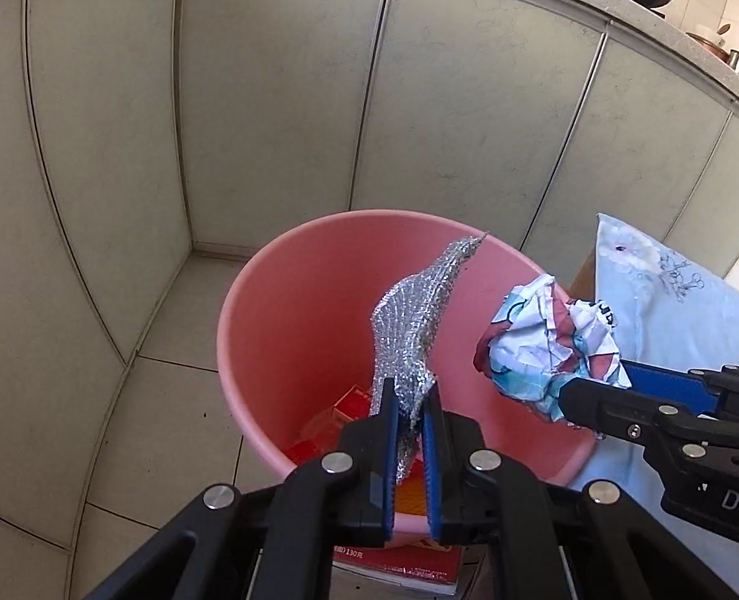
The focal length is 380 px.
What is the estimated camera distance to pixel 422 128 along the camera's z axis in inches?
25.72

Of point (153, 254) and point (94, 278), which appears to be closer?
point (94, 278)

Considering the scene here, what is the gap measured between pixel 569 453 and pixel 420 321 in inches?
4.44

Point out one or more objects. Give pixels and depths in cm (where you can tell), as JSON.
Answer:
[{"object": "pink bucket", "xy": [290, 306], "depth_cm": 26.3}, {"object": "crumpled printed paper ball", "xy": [544, 344], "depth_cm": 14.0}, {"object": "red box", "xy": [402, 561], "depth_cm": 30.6}, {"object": "silver mesh scouring cloth", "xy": [414, 319]}, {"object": "light blue floral cloth", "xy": [681, 306], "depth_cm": 27.7}]

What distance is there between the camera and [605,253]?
0.307 m

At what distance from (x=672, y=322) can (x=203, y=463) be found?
2.254 feet

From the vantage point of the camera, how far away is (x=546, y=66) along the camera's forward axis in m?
0.536

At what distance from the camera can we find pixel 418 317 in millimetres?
131

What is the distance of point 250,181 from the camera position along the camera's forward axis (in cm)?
75.2

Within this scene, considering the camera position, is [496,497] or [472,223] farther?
[472,223]

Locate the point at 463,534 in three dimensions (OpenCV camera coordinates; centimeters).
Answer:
(1.8, 4.8, 6.6)

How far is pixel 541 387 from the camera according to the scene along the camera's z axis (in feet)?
0.460

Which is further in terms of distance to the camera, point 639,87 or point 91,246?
point 639,87

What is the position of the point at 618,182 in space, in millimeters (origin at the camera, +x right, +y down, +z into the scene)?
(538, -260, 678)

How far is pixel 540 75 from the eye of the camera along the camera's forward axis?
0.551m

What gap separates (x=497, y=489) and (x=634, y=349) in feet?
0.725

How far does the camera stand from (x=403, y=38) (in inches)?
21.07

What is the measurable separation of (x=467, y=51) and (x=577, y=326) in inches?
23.66
